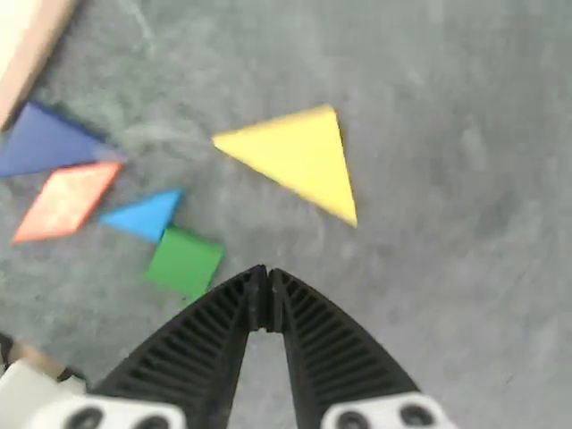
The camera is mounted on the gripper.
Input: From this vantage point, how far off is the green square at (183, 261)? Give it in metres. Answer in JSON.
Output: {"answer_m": 0.238}
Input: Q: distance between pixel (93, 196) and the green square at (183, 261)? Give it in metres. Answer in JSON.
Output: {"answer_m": 0.061}
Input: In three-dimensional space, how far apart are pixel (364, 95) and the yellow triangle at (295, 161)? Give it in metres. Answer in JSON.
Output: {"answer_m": 0.053}
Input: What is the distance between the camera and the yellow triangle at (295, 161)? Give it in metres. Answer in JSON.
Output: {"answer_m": 0.236}
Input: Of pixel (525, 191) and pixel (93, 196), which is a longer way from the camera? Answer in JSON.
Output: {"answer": "pixel (525, 191)"}
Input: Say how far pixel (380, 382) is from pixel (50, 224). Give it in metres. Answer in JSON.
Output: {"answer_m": 0.204}
